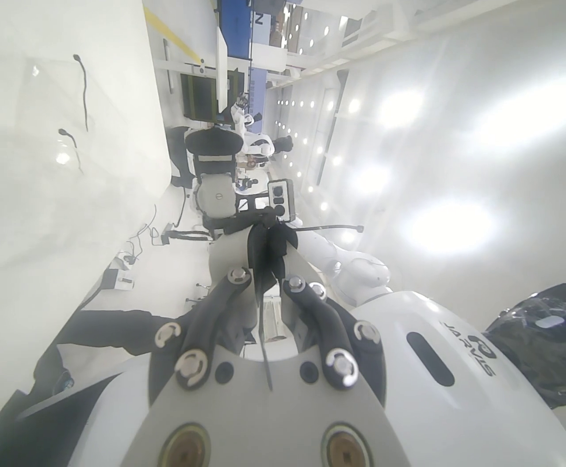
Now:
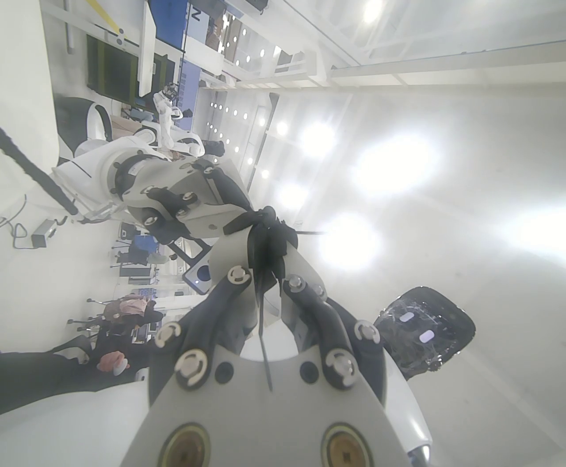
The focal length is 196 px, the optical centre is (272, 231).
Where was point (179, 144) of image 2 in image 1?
[252, 147]
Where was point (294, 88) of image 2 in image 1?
[366, 56]
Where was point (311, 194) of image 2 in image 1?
[395, 175]
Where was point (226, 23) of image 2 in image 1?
[287, 14]
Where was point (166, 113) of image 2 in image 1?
[240, 122]
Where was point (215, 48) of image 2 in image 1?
[278, 45]
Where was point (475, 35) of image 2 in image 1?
out of view
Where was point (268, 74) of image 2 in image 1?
[334, 51]
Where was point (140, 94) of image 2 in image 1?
[220, 111]
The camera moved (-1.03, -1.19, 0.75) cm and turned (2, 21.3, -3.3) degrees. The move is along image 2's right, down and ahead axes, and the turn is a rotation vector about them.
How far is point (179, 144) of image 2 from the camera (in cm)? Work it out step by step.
In image 1: (252, 147)
Lens distortion: small
Without the rotation = (252, 147) rotated by (-2, -21.3, 3.3) degrees = (178, 143)
Disparity in x = 178 - 179 = -1 px, too small to triangulate
Depth by eye ~ 208.2 cm
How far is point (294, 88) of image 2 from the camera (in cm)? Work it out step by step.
In image 1: (366, 56)
Lens distortion: small
Without the rotation = (366, 56) rotated by (-2, -21.3, 3.3) degrees = (294, 88)
Disparity in x = 294 - 294 = 0 px, too small to triangulate
Depth by eye ~ 540.8 cm
